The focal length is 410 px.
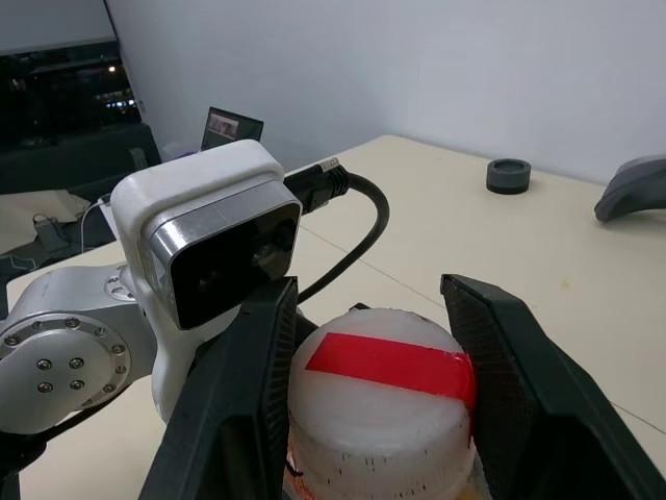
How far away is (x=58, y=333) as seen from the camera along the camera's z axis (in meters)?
0.172

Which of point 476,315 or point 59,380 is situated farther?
point 59,380

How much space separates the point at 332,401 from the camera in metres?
0.079

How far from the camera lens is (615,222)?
50.6 centimetres

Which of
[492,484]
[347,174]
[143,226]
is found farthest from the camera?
[347,174]

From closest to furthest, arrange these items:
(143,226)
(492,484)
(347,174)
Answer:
(492,484) → (143,226) → (347,174)

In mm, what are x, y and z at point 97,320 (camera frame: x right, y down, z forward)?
(-99, 31, 177)

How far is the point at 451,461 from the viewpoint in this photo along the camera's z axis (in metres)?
0.076

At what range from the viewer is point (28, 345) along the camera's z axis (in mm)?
169

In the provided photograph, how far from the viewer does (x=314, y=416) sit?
7.8 cm

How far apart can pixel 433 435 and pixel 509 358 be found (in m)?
0.019

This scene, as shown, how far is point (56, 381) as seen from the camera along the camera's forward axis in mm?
179

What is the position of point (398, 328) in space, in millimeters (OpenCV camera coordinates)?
(16, 18, 91)

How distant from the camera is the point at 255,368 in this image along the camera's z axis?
0.067m

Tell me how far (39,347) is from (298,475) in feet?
0.474

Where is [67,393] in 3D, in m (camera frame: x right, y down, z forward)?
(-0.117, 0.065, 0.184)

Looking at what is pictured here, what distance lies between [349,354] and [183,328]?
0.053 meters

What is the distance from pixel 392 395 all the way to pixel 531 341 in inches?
1.05

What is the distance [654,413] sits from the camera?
0.297 meters

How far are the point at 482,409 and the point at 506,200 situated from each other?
0.573 m

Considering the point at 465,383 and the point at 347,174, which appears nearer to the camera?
the point at 465,383

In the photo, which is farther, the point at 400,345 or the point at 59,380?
the point at 59,380

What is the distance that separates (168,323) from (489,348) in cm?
9.9
